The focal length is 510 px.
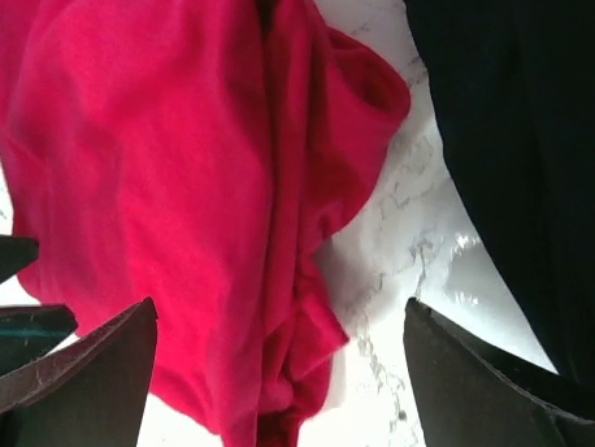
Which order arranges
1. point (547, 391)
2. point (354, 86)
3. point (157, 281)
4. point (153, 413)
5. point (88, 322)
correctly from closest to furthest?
point (547, 391) < point (354, 86) < point (157, 281) < point (88, 322) < point (153, 413)

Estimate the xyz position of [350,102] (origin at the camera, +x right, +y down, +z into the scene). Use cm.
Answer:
(1.4, -3.2, 13.5)

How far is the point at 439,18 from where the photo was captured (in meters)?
0.128

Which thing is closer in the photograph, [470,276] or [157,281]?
[470,276]

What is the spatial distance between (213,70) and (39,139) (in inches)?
4.92

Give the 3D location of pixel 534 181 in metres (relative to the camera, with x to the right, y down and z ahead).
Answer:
(0.059, -0.010, 0.127)

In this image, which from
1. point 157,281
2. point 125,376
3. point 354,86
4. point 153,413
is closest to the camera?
point 125,376

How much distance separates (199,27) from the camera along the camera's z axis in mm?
132

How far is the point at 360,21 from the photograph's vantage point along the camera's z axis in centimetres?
14.5

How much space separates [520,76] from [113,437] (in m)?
0.124

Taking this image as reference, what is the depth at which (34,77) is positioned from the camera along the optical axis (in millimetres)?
192

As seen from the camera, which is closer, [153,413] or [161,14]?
[161,14]

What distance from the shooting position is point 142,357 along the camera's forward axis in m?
0.130

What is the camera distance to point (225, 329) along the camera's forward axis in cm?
16.5

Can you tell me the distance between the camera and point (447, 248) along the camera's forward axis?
15.2cm

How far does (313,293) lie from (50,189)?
142 millimetres

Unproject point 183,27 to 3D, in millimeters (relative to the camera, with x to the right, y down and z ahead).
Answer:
(-30, -51, 133)

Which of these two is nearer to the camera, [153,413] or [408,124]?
[408,124]

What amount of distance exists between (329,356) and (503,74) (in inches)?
4.37

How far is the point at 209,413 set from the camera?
21.7 cm

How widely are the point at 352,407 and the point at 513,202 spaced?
0.112 metres

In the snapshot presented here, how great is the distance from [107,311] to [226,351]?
8.6 centimetres

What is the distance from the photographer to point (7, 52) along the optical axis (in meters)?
0.212
